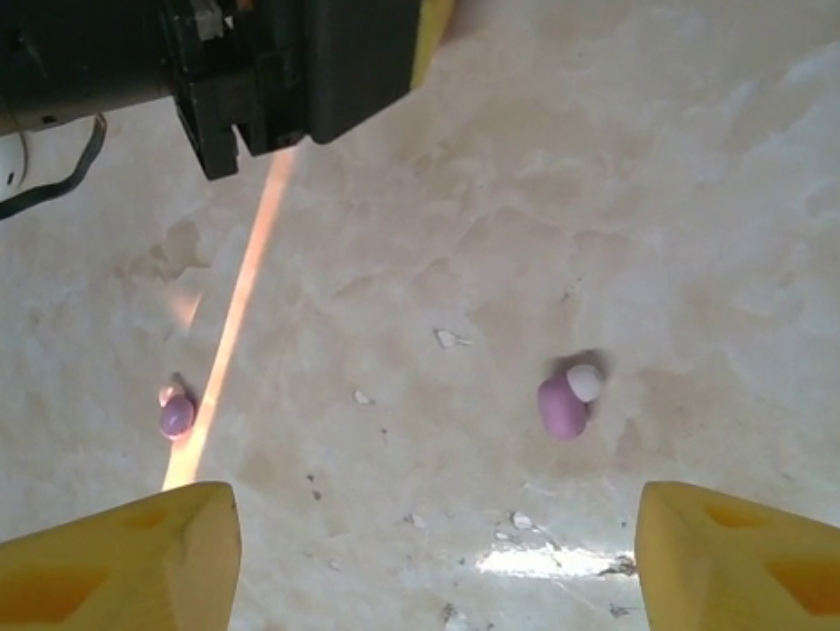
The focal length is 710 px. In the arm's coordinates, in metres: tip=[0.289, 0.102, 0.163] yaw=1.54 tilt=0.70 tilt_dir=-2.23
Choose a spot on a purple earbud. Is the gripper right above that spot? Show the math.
Purple earbud: at (562, 405)
Going straight down, the gripper lands at: (711, 334)
Gap right in the image ≈ -0.044 m
Gap up in the image ≈ -0.026 m
Image right, in the arm's axes = (cos(yaw), sin(yaw)) = (cos(1.54), sin(1.54)) = (0.031, 1.000)
Image up, in the arm's axes = (-sin(yaw), cos(yaw)) = (-1.000, 0.031)
Move = gap right · image right + gap up · image up = -0.044 · (0.031, 1.000) + (-0.026) · (-1.000, 0.031) = (0.025, -0.045) m
New position = tip + move = (0.289, 0.102) + (0.025, -0.045) = (0.314, 0.057) m
Length of the move = √(0.025² + (-0.045)²) = 0.051 m
Lined up (within 0.02 m)? 0.051 ≥ 0.02, so no
